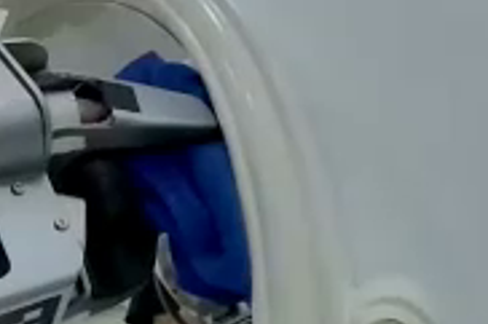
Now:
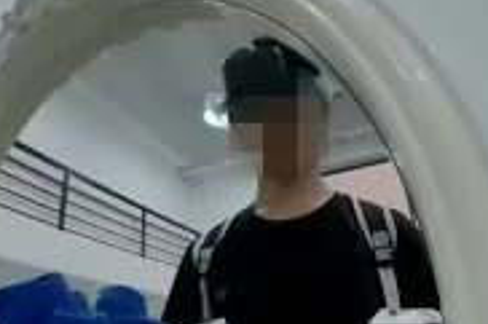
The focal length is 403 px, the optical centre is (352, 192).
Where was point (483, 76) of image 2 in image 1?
[311, 53]
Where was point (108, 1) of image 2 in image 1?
[21, 7]
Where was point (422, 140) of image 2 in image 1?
[233, 110]
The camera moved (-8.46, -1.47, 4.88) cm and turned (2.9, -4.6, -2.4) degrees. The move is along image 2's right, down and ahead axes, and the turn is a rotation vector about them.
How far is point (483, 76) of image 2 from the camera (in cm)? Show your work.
In image 1: (311, 53)
Lens distortion: too large to triangulate
Depth by eye: about 24.1 cm
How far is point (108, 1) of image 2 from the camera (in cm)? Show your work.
In image 1: (21, 7)
Lens distortion: too large to triangulate
Depth by eye: about 31.2 cm
